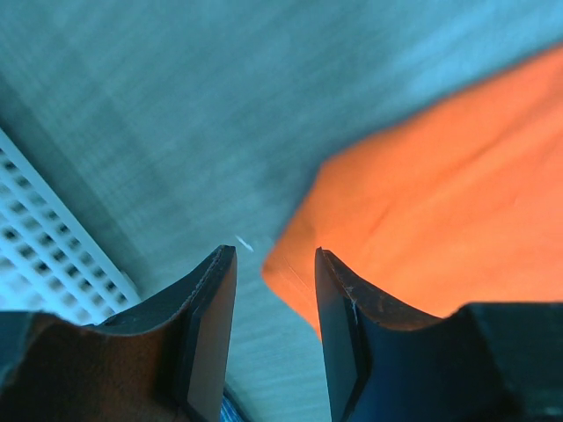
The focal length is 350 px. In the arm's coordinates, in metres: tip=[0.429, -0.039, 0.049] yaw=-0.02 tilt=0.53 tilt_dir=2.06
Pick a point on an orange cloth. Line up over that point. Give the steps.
Orange cloth: pixel (441, 208)
Spot straight below the gripper: (288, 230)
Gap right in the image ≈ 0.069 m
Gap up in the image ≈ 0.016 m
Image right, in the arm's axes = (cos(yaw), sin(yaw)) = (cos(-0.02), sin(-0.02)) = (1.000, -0.020)
Image up, in the arm's axes = (-sin(yaw), cos(yaw)) = (0.020, 1.000)
Move = gap right * image right + gap up * image up = 0.069 * (1.000, -0.020) + 0.016 * (0.020, 1.000) = (0.069, 0.015) m
New position = tip + move = (0.429, -0.039) + (0.069, 0.015) = (0.498, -0.024) m
Length of the move = sqrt(0.069^2 + 0.015^2) = 0.071 m
Lined up to begin with (within 0.02 m)? 0.071 >= 0.02, so no
